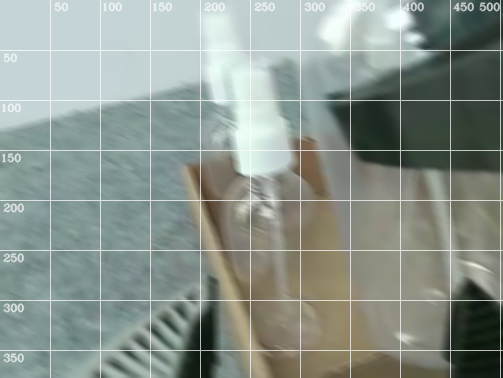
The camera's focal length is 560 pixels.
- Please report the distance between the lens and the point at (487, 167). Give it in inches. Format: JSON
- {"estimate_in": 3.2}
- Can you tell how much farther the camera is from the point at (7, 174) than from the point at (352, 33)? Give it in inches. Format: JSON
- {"estimate_in": 11.6}
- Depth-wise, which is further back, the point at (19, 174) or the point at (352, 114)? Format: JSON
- {"estimate": "point at (19, 174)"}
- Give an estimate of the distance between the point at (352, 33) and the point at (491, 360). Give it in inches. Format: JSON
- {"estimate_in": 2.6}
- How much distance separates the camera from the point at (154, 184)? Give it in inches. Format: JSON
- {"estimate_in": 14.9}
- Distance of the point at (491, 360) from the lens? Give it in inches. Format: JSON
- {"estimate_in": 3.6}
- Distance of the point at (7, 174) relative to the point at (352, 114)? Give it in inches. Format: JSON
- {"estimate_in": 14.1}
